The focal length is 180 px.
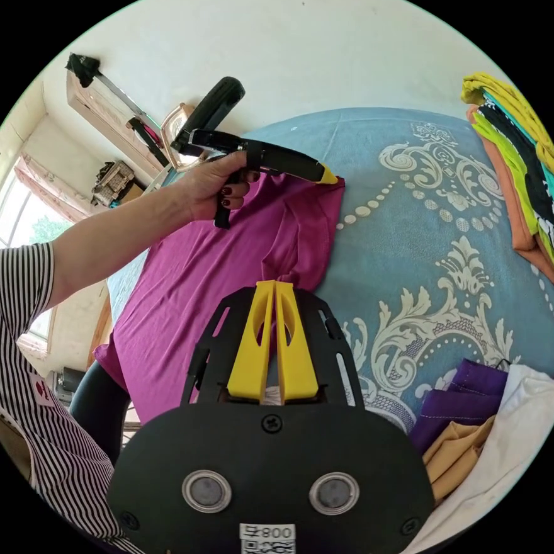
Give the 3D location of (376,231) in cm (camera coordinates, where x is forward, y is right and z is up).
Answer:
(23.4, 14.7, 6.7)

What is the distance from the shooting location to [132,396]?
30.8cm

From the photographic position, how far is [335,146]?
0.384m

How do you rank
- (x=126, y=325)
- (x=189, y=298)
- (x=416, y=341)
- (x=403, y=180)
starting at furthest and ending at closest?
(x=126, y=325) > (x=189, y=298) > (x=403, y=180) > (x=416, y=341)

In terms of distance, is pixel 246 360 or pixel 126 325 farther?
pixel 126 325

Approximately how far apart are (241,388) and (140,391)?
47.5 centimetres

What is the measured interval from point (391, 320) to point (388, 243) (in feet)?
0.352

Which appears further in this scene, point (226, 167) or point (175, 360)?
point (175, 360)

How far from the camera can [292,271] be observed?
25.8cm

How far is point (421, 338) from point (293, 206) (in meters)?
0.287

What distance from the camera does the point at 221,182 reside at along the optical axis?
212 millimetres

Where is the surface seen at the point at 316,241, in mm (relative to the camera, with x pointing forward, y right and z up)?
(267, 61, 55)

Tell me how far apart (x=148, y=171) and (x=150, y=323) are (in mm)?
2794

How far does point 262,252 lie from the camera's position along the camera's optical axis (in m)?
0.315

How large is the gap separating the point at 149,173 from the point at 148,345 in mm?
2841

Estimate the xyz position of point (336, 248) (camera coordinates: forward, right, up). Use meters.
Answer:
(0.254, 0.088, 0.043)

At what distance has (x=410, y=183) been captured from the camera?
240 mm

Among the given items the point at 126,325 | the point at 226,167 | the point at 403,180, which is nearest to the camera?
the point at 226,167

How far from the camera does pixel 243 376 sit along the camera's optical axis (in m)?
0.062

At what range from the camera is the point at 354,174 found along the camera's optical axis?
30.9cm

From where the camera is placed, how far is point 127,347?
41.1 cm

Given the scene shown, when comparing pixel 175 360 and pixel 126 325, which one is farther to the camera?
pixel 126 325

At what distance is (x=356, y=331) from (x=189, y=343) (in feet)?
0.937
